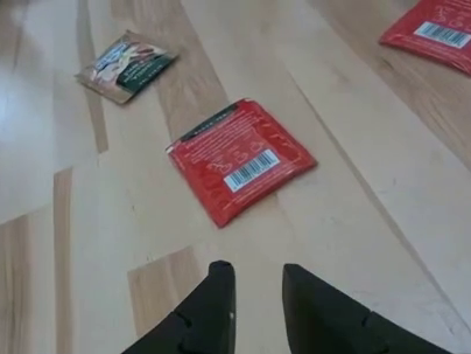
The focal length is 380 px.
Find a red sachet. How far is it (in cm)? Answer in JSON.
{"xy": [240, 158], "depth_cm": 21.6}
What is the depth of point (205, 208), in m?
0.21
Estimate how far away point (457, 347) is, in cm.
14.2
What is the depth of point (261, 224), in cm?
19.5
